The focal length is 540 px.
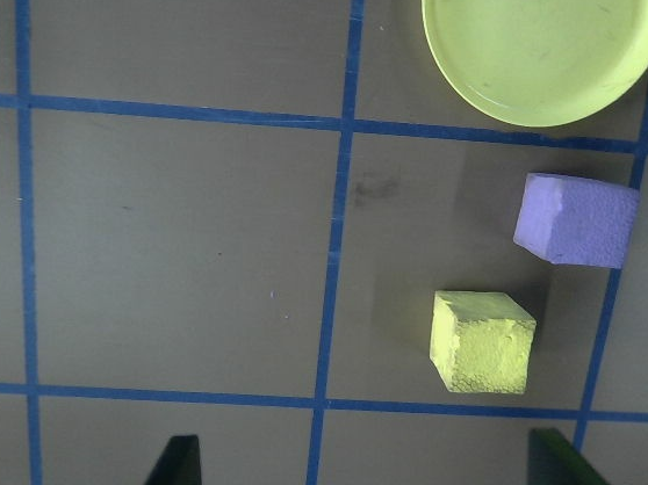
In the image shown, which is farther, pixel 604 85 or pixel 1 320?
pixel 1 320

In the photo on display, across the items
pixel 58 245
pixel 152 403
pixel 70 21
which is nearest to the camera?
pixel 70 21

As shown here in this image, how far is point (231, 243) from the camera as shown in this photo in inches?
16.89

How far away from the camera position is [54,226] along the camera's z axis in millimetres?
420

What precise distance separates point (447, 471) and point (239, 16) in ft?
1.390

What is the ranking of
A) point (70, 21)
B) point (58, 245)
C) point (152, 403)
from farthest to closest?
point (152, 403), point (58, 245), point (70, 21)

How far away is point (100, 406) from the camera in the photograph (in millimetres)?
458

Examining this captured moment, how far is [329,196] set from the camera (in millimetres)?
424

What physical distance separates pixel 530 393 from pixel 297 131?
0.995ft

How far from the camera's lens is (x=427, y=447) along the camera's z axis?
48.2cm

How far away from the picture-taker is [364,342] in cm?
45.4

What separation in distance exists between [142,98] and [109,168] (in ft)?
0.196

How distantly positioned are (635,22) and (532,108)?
0.323 ft

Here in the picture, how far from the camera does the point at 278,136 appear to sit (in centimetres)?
41.1

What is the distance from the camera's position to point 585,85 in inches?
16.07

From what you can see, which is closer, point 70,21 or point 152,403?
point 70,21

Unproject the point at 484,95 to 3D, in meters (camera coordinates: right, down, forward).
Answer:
(0.121, -0.110, 0.404)

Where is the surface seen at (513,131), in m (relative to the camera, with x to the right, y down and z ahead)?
(0.148, -0.086, 0.418)

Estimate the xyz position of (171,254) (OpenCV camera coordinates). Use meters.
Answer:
(-0.122, 0.010, 0.429)

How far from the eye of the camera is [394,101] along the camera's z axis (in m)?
0.409

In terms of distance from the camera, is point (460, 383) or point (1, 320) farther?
point (1, 320)

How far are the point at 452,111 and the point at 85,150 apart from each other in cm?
28.1

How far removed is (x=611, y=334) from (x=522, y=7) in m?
0.281
